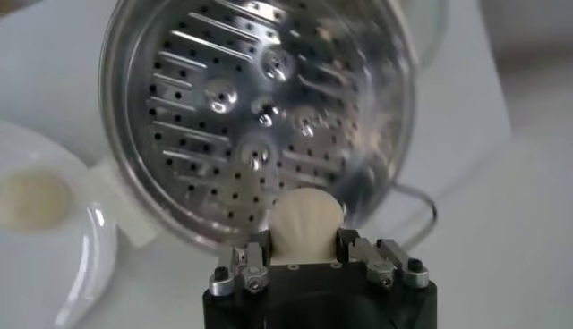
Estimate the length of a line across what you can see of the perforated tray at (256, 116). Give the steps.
Actual span ≈ 28.6 cm
Edges: (105, 124), (412, 124)
Span in pixels = 412 - 105 = 307 px
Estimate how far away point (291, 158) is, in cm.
34.7
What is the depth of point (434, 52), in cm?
57.8
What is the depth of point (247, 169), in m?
0.333
